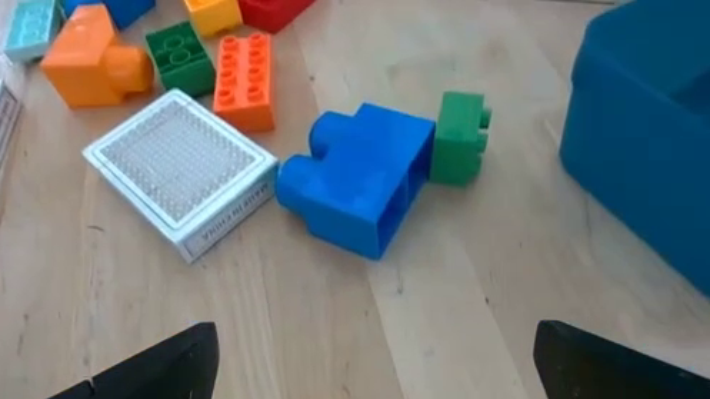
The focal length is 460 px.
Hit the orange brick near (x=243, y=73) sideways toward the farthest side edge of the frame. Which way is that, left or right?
right

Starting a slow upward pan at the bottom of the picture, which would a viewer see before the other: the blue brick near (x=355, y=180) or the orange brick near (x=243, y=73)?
the blue brick

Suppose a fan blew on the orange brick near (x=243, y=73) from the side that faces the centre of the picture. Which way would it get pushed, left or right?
left

